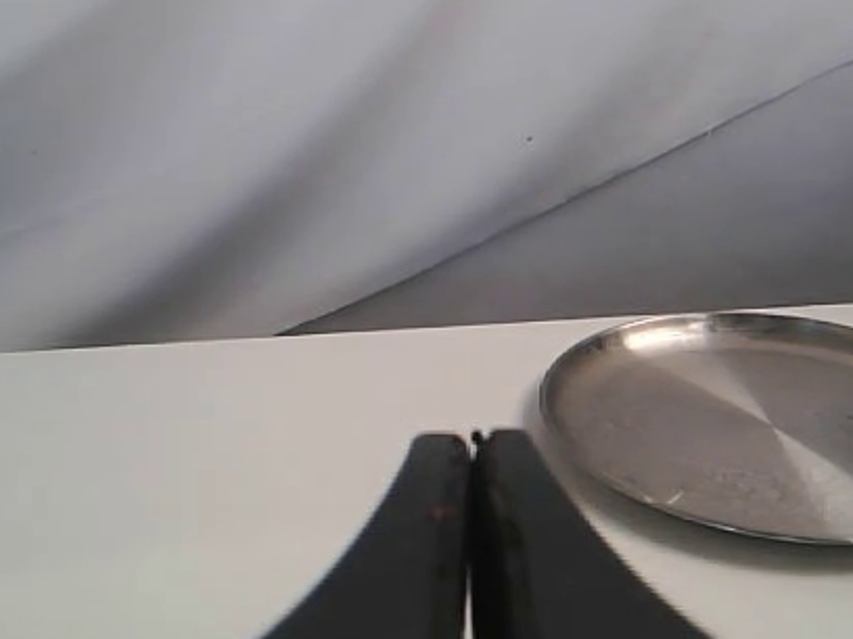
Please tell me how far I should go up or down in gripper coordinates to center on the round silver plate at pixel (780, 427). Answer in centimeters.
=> Down 14.6 centimeters
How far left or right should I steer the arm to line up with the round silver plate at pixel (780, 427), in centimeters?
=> Right 13.5 centimeters
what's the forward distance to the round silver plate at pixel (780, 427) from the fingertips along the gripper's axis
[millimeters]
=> 291 millimeters
